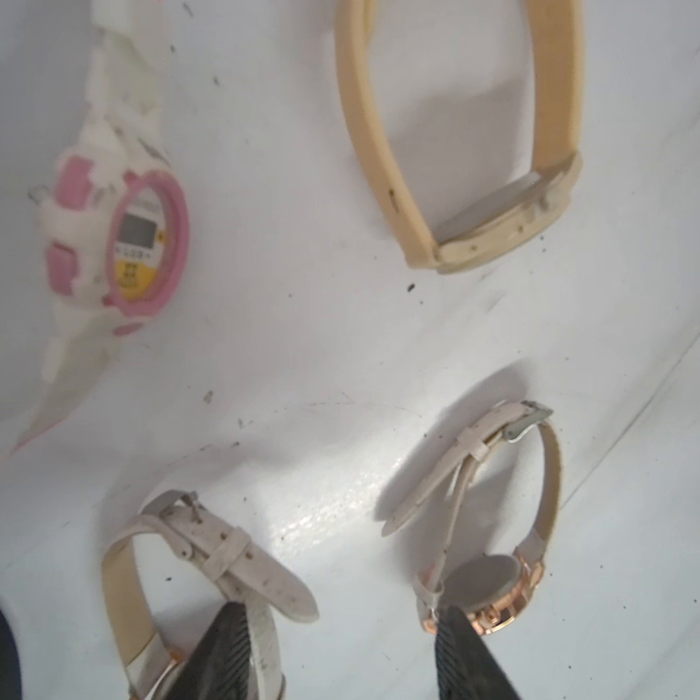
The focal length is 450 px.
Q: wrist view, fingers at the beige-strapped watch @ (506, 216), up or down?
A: up
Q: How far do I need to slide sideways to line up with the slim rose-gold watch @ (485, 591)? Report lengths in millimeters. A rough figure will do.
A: 36 right
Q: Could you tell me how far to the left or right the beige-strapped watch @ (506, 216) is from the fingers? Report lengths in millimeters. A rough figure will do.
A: 27 right
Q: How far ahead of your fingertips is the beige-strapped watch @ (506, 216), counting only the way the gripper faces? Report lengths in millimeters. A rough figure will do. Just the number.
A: 25
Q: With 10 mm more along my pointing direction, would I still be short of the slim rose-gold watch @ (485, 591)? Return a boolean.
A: true
